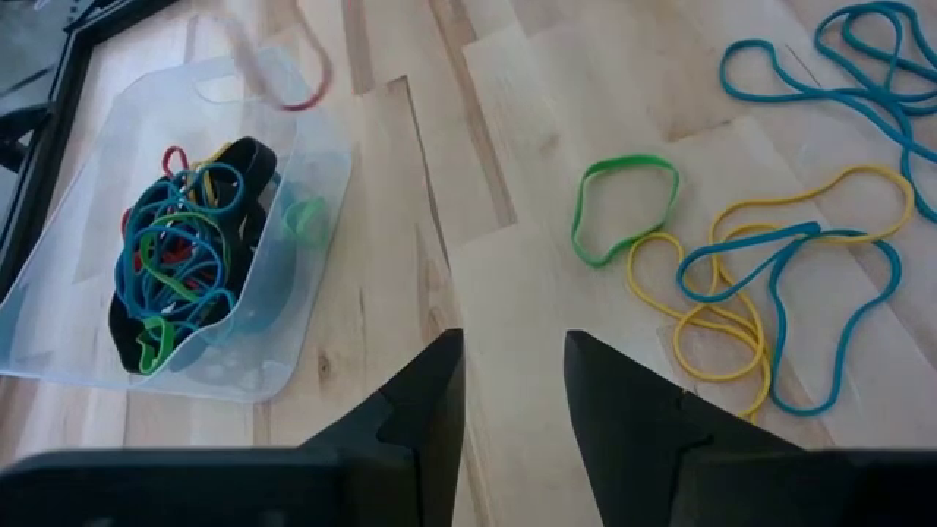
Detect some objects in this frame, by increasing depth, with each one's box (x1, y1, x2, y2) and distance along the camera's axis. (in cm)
1. green rubber band: [571, 154, 681, 268]; 25.3 cm
2. green rubber band: [136, 316, 176, 375]; 26.2 cm
3. green rubber band: [139, 212, 230, 302]; 28.1 cm
4. green rubber band: [284, 198, 329, 249]; 30.4 cm
5. clear plastic container: [0, 57, 351, 403]; 36.3 cm

